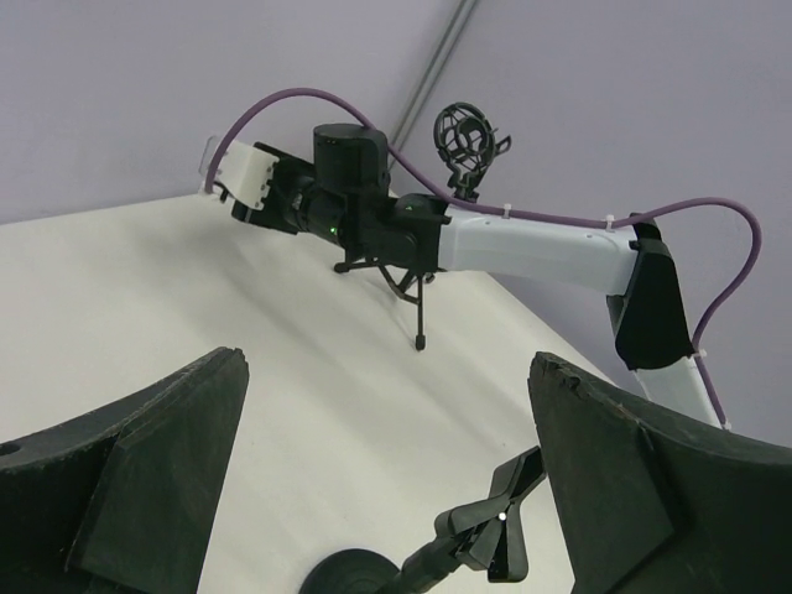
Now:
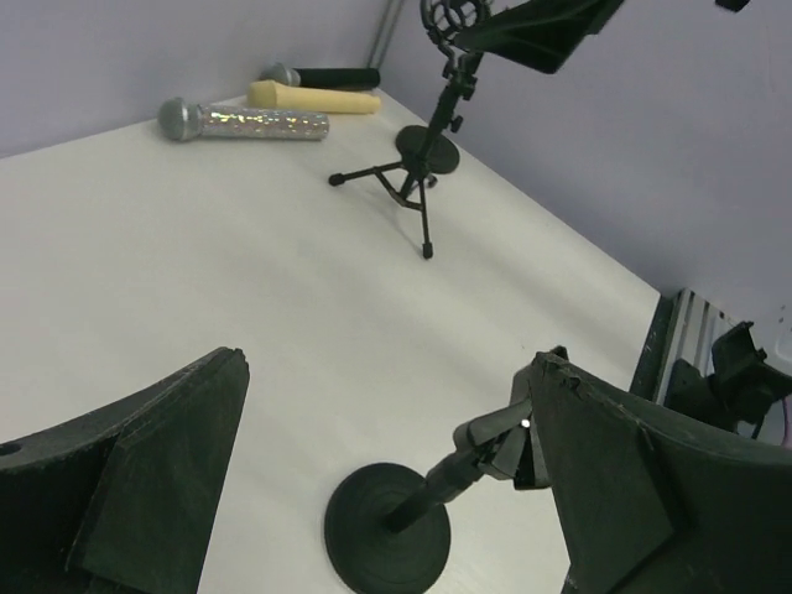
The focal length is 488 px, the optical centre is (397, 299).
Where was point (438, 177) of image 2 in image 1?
[436, 274]
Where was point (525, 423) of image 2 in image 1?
[502, 516]
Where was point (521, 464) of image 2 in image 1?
[496, 557]
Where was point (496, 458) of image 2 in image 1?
[473, 548]
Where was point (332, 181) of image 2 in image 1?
[336, 268]
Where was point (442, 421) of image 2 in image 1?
[420, 512]
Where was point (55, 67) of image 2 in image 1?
[105, 147]
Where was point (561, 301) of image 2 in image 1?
hidden
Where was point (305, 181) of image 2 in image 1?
[310, 266]
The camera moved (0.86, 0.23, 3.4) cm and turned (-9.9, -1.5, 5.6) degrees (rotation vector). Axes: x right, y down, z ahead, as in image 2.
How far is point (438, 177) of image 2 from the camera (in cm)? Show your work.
Match in image 1: (436, 274)
Lens distortion: small
Corrected for the turn = (436, 274) rotated by (9.9, 1.5, -5.6) degrees = (443, 183)
Parallax in y = 183 − 177 = 6 px, too small to triangulate
Depth by eye ≈ 79.4 cm
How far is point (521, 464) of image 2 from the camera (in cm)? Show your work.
Match in image 1: (496, 557)
Lens distortion: small
Corrected for the turn = (496, 557) rotated by (9.9, 1.5, -5.6) degrees = (521, 448)
Parallax in y = 448 − 464 = -16 px
Pixels from centre = 448 − 299 = 149 px
Depth = (focal length × move down − pixels from centre × move ahead) / parallax = (488 × 0.23 − 149 × 3.4) / (-16) = (112.24 − 506.6) / (-16) = -394.36 / (-16) = 24.6 cm
